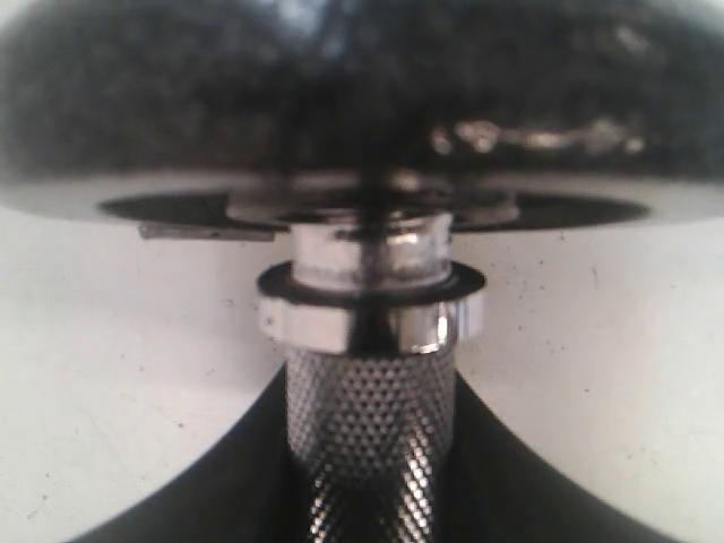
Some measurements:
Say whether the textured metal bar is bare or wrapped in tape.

The textured metal bar is bare.

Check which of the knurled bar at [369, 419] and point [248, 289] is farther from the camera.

point [248, 289]

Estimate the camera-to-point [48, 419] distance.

13 cm

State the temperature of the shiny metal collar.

Can't tell from a photo.

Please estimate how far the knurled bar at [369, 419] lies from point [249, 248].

7 cm

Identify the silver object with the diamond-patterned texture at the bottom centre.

It is a knurled metal bar or handle, like that of a dumbbell.

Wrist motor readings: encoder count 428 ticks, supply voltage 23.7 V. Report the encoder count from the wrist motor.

The wrist motor's encoder count is 428 ticks.

